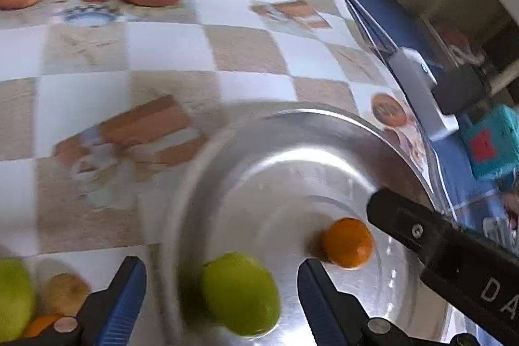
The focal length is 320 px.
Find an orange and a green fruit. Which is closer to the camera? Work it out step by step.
Orange: pixel (347, 243), depth ≈ 19.3 cm
Green fruit: pixel (240, 290), depth ≈ 15.7 cm
Compare the depths: 15.7 < 19.3
Closer: green fruit
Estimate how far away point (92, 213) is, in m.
0.181
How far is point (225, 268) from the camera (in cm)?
16.2
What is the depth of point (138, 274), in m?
0.112
